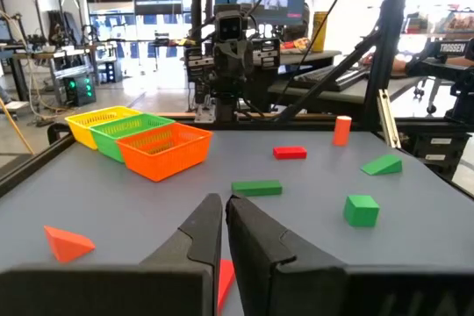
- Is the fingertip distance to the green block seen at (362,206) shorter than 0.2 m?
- no
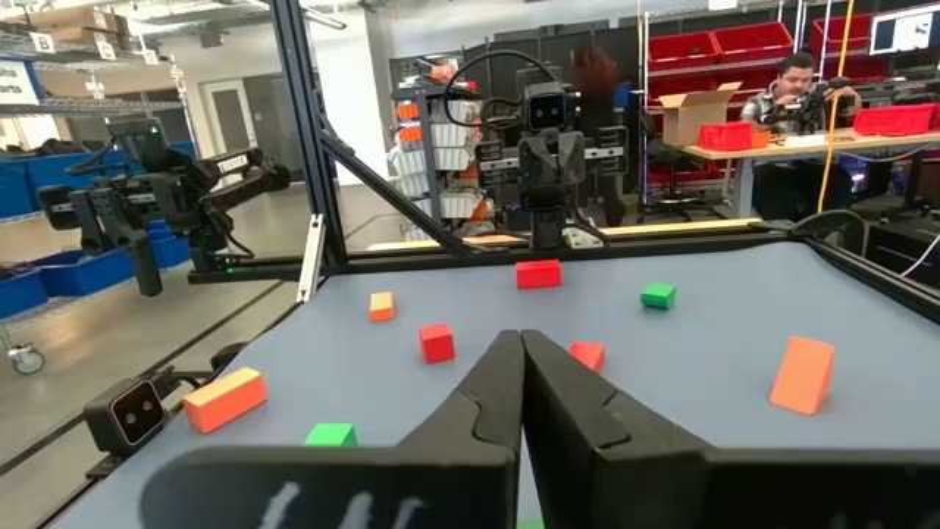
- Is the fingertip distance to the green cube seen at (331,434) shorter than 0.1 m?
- no
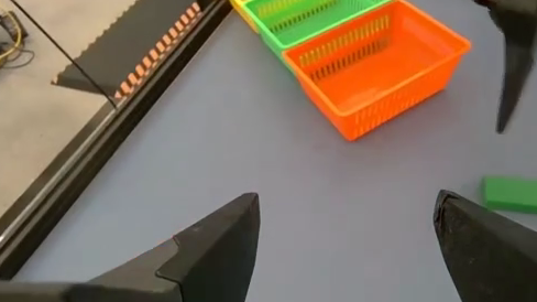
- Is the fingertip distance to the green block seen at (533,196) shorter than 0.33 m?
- yes
